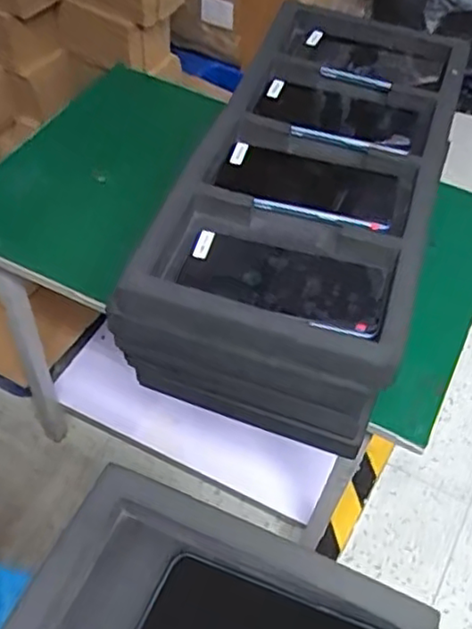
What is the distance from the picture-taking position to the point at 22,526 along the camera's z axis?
3.375ft

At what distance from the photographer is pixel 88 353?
1119 millimetres

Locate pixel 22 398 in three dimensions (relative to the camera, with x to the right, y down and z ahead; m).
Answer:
(-0.393, 0.157, 1.195)

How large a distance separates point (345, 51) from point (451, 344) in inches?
14.67

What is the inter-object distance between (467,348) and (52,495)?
2.740ft

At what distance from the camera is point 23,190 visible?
796 mm

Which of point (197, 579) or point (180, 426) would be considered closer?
point (197, 579)

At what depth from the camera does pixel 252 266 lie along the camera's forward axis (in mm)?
547

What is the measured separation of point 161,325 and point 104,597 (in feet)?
0.71

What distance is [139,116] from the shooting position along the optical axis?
0.92m

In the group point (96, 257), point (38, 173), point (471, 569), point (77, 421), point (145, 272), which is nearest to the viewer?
point (145, 272)

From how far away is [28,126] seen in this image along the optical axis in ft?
3.82

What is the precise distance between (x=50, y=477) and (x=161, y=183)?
1.840 feet

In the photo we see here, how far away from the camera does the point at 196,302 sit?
19.49 inches

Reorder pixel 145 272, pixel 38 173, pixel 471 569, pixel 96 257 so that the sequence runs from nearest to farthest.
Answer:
pixel 145 272 < pixel 96 257 < pixel 38 173 < pixel 471 569

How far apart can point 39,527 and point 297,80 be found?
0.77 m

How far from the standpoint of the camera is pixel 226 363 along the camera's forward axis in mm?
522

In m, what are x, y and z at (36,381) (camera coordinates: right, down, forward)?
(-0.304, 0.104, 0.989)

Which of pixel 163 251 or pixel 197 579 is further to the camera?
pixel 163 251

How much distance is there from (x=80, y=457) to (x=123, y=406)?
0.14 meters

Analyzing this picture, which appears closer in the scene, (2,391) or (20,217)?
(20,217)

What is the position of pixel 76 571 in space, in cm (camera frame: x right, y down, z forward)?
(-9.6, 15.5, 38.1)

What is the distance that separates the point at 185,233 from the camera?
21.99 inches
